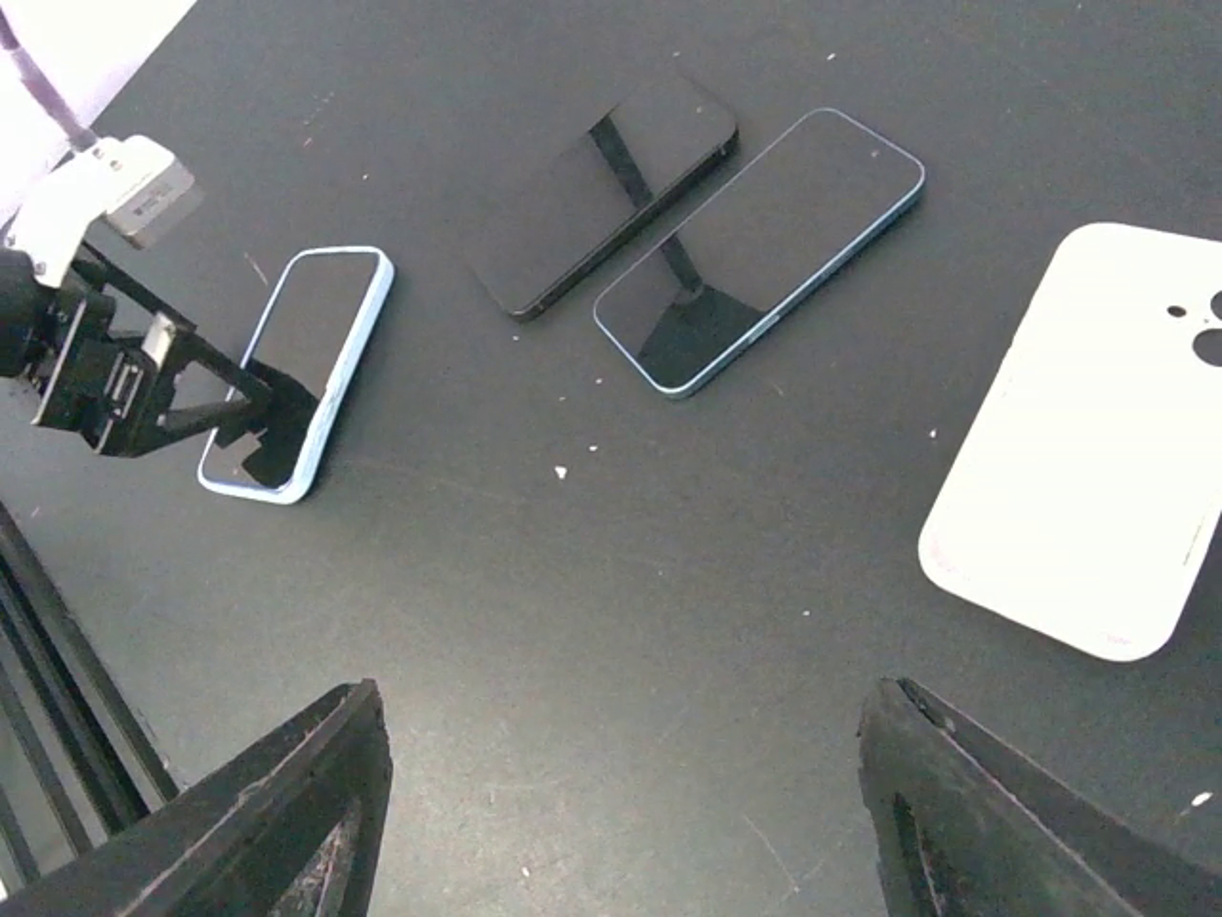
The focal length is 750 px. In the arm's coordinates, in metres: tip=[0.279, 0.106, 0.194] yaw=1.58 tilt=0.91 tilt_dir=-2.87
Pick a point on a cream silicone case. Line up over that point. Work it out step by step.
Cream silicone case: at (1072, 524)
Where the gripper would land: (797, 764)
Error right in the picture ≈ 0.099 m
Error up in the picture ≈ 0.073 m
Picture right, in the arm's axes = (cos(yaw), sin(yaw)) = (cos(1.58), sin(1.58)) = (-0.009, 1.000)
Picture up, in the arm's axes = (-sin(yaw), cos(yaw)) = (-1.000, -0.009)
Move = error right × picture right + error up × picture up = 0.099 × (-0.009, 1.000) + 0.073 × (-1.000, -0.009) = (-0.074, 0.098) m
Target = tip + move = (0.279, 0.106) + (-0.074, 0.098) = (0.205, 0.204) m
Distance to move = √((-0.074)² + 0.098²) = 0.123 m
Lined up already (within 0.02 m)? 0.123 ≥ 0.02, so no
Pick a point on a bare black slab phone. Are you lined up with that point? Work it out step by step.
Bare black slab phone: at (669, 134)
Where the gripper would land: (797, 764)
Error right in the picture ≈ -0.033 m
Error up in the picture ≈ 0.296 m
Picture right, in the arm's axes = (cos(yaw), sin(yaw)) = (cos(1.58), sin(1.58)) = (-0.009, 1.000)
Picture up, in the arm's axes = (-sin(yaw), cos(yaw)) = (-1.000, -0.009)
Move = error right × picture right + error up × picture up = -0.033 × (-0.009, 1.000) + 0.296 × (-1.000, -0.009) = (-0.296, -0.036) m
Target = tip + move = (0.279, 0.106) + (-0.296, -0.036) = (-0.017, 0.070) m
Distance to move = √((-0.296)² + (-0.036)²) = 0.298 m
Lined up (within 0.02 m)? 0.298 ≥ 0.02, so no
